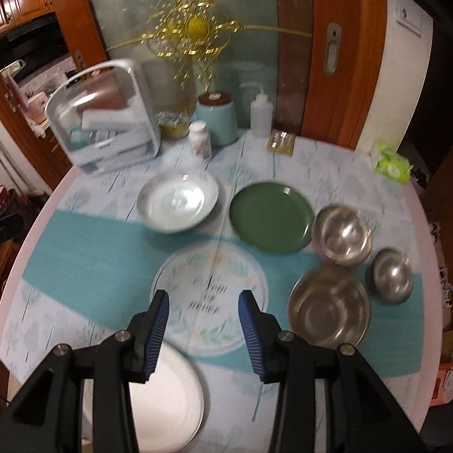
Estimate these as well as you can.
(1) To look directly at the large steel bowl @ column 342, row 241, should a person sharing the camera's viewpoint turn right or left?
Solution: right
(2) If only the right half of the picture were blacked out, would the large steel bowl @ column 342, row 241 be mostly blacked out too?
Solution: yes
